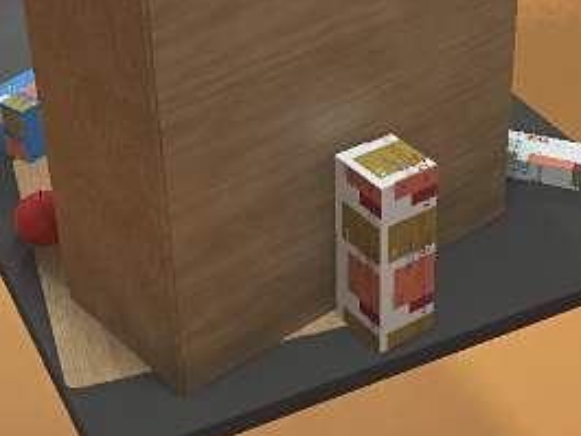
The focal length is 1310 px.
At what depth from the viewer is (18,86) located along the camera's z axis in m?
1.623

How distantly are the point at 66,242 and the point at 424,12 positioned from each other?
1.406 feet

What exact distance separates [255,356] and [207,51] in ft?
1.168

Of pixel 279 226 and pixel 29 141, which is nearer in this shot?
pixel 279 226

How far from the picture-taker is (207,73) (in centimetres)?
110.9

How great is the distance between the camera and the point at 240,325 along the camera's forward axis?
1.282 metres

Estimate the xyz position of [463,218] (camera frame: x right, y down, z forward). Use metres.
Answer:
(0.192, 0.000, 1.452)

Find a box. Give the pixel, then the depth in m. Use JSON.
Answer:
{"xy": [384, 239], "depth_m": 1.233}

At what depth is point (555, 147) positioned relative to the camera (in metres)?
1.563

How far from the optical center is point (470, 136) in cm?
139.3

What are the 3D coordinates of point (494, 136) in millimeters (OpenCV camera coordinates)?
(223, -88, 1423)

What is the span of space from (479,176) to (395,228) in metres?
0.235

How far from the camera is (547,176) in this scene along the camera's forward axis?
60.71 inches

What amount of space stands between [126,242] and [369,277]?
9.22 inches

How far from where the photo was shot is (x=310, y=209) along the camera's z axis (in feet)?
4.179

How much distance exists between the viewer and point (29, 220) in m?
1.443
